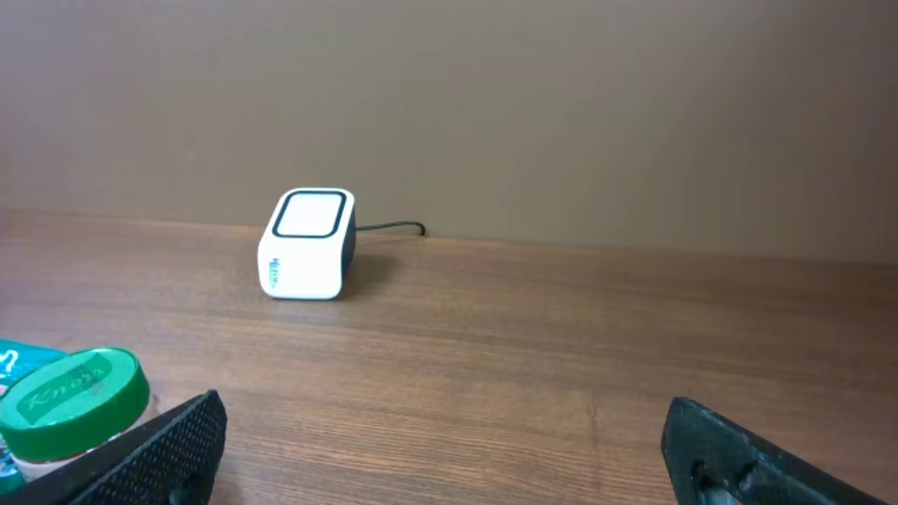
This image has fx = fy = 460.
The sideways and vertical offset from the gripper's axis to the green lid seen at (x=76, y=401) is 0.20 m left and 0.10 m down.
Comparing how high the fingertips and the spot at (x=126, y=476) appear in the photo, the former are higher.
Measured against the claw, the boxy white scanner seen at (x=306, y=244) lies left.
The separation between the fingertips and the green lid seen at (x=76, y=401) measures 0.25 m.
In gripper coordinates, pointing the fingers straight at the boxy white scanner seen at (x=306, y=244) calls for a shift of 0.15 m left and 0.12 m down.
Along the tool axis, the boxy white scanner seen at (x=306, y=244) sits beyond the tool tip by 0.37 m.
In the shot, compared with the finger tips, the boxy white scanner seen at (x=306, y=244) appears higher.
